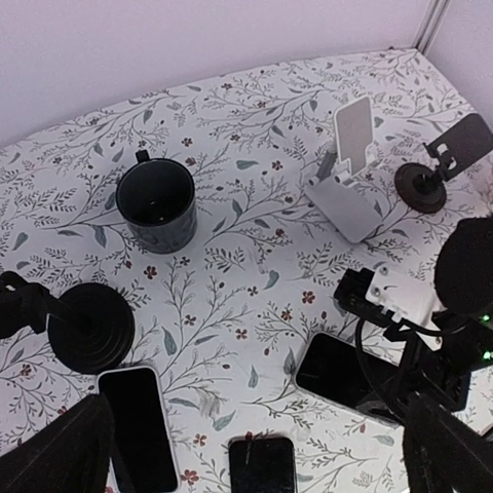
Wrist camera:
If a pan meant to centre the dark mug went the right way but far too far, which edge of the view would the dark mug drift toward, left or right?
Right.
In the camera image, which one lacks the other on its right side: the dark mug or the phone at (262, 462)?
The phone.
